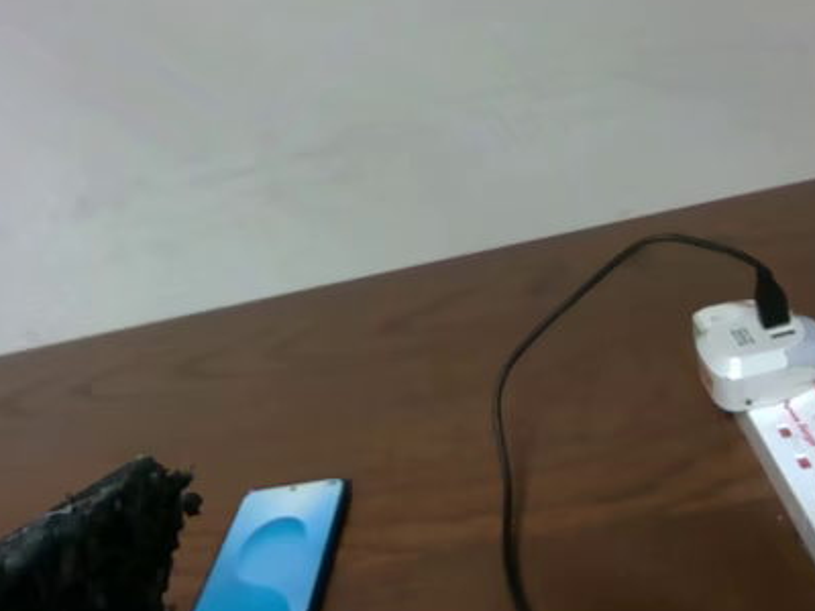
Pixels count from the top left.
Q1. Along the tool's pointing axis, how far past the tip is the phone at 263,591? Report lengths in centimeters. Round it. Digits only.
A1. 18

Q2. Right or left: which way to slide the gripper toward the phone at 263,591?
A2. left

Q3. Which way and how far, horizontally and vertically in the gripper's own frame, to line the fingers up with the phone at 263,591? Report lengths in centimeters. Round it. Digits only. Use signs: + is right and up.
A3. -12, -24

